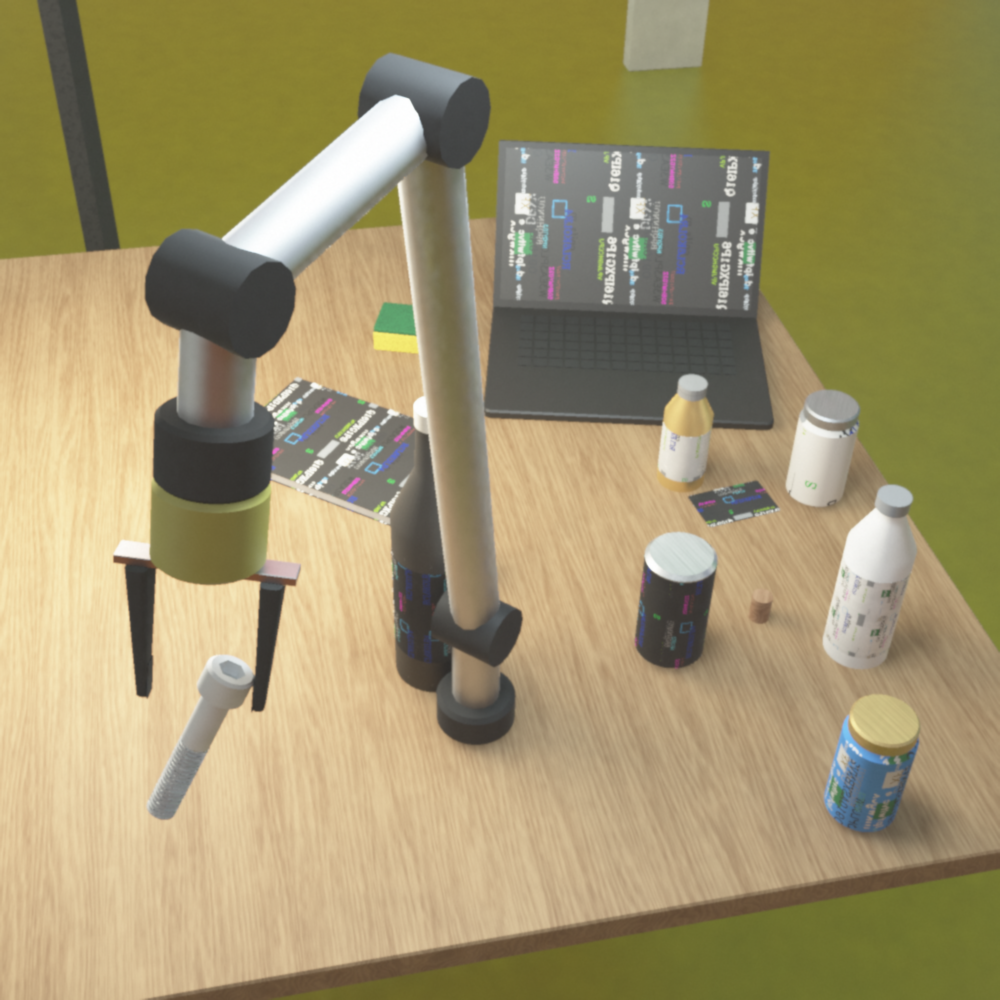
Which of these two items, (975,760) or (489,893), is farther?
(975,760)

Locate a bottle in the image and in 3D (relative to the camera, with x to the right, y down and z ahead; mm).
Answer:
(685, 437), at (196, -66, 1467)

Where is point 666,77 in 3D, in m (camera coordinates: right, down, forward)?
(0.531, -1.347, 4.431)

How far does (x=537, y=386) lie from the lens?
1641 millimetres

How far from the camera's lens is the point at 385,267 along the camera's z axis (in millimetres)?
1863

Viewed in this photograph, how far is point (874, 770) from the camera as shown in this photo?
3.674 feet

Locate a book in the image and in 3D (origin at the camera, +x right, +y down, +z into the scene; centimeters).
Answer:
(341,448), at (-17.6, -5.7, 154.3)

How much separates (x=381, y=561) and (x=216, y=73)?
336.9 centimetres

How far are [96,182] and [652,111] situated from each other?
7.290 feet

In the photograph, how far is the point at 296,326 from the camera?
175.0 centimetres

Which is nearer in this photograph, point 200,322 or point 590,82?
point 200,322

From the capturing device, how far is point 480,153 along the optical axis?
3.999 m

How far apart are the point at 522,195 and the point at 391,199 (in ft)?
6.911

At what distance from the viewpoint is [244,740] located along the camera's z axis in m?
1.240

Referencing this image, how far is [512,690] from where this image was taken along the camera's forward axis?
4.090 feet

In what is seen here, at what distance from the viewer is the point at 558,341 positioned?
1.715 metres

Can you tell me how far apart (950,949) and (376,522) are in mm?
1184

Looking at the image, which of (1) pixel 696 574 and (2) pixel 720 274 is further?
(2) pixel 720 274

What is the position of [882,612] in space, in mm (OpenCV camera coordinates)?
(350, 103, 1272)
